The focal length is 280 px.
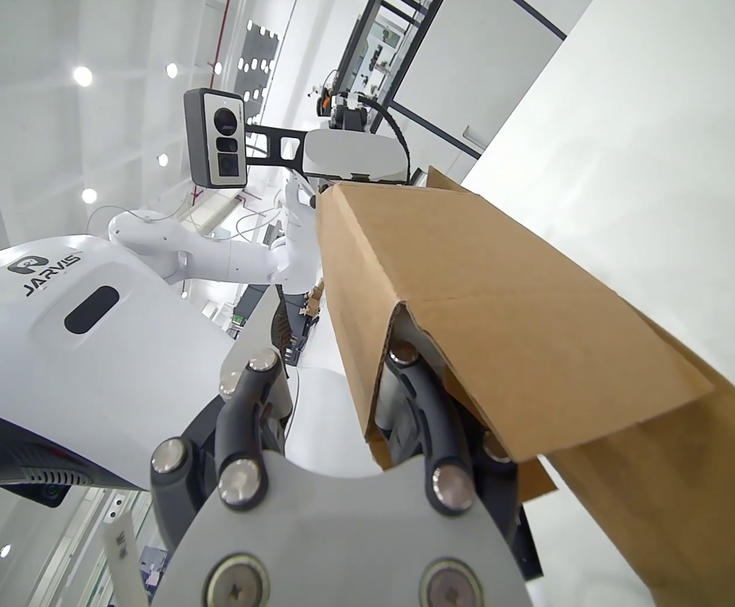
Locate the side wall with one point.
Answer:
[364, 297]

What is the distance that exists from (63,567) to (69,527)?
0.47 metres

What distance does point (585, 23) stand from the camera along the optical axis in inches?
17.16

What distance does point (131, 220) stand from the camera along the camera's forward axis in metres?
0.43

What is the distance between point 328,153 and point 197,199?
7320 millimetres

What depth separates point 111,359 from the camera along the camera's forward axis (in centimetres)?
27.6

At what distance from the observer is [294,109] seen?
5.50 meters

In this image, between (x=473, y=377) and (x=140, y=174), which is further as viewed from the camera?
(x=140, y=174)

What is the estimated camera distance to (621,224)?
0.29 m

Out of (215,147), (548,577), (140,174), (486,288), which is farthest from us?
(140,174)

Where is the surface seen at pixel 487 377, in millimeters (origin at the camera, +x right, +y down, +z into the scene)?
(28, 18, 69)

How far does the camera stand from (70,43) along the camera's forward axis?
2.42m

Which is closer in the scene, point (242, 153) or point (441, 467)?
point (441, 467)

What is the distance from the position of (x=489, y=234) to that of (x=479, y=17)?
3.111ft

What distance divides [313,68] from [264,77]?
99.9cm

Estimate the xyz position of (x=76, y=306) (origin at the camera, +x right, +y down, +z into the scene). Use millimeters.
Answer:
(-306, 4, 266)

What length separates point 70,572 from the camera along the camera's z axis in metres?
2.97

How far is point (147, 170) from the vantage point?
424.0 cm
